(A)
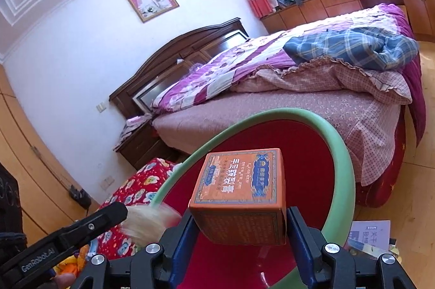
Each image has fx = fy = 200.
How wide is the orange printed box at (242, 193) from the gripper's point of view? 49 mm
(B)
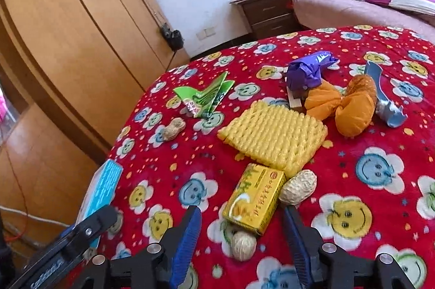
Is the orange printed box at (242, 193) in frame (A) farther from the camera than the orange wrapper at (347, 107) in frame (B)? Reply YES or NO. NO
